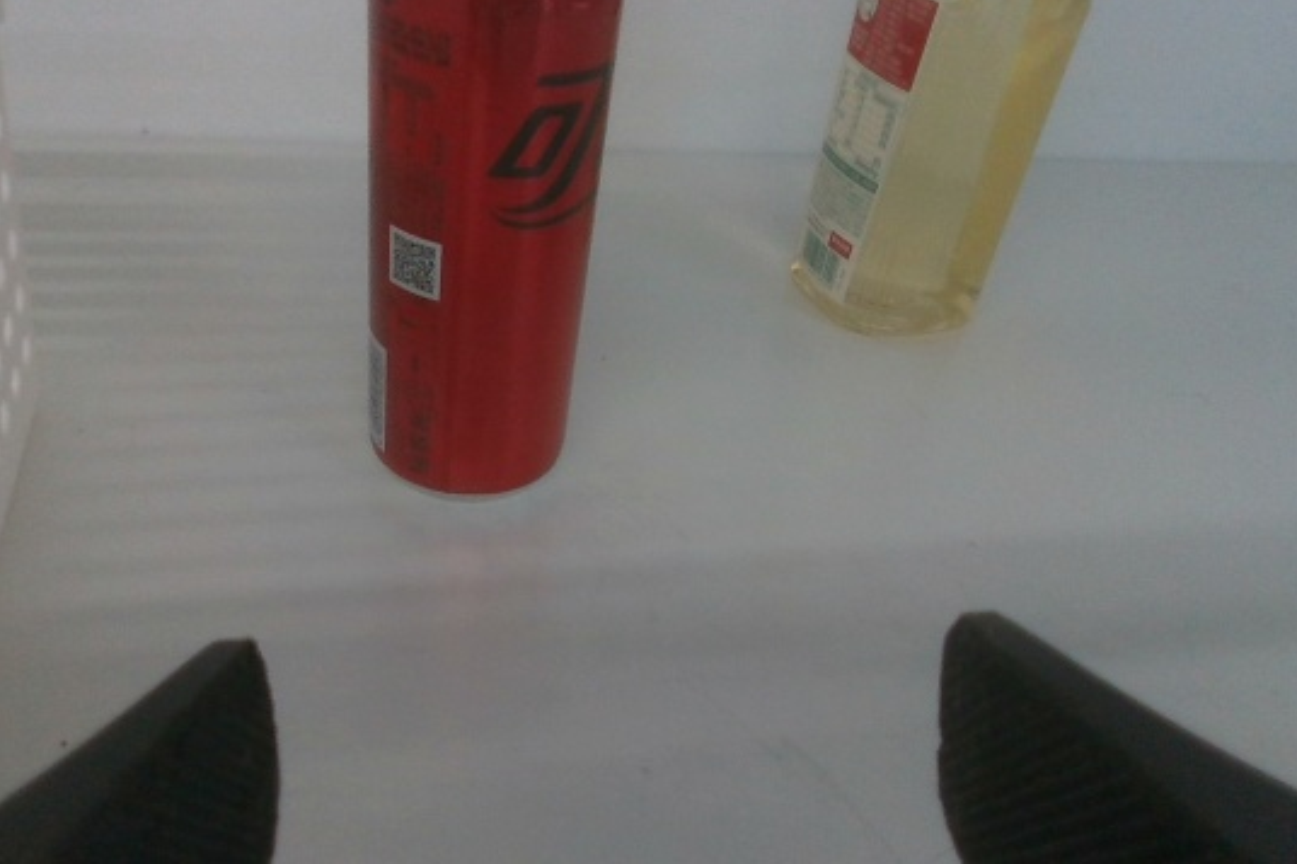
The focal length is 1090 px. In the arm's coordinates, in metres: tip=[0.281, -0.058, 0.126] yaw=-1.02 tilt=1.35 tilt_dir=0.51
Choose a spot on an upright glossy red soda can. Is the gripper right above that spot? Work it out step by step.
Upright glossy red soda can: pixel (487, 235)
Where the gripper would land: below the image
Error right in the image: about -0.020 m
Error up in the image: about 0.151 m
Image right, in the arm's axes = (cos(yaw), sin(yaw)) = (cos(-1.02), sin(-1.02)) = (0.523, -0.852)
Image up, in the arm's axes = (-sin(yaw), cos(yaw)) = (0.852, 0.523)
Move = error right * image right + error up * image up = -0.020 * (0.523, -0.852) + 0.151 * (0.852, 0.523) = (0.118, 0.096) m
Goal = tip + move = (0.281, -0.058) + (0.118, 0.096) = (0.399, 0.038) m
Distance to move = sqrt(0.118^2 + 0.096^2) = 0.152 m
Lined up (within 0.02 m)? 0.152 >= 0.02, so no
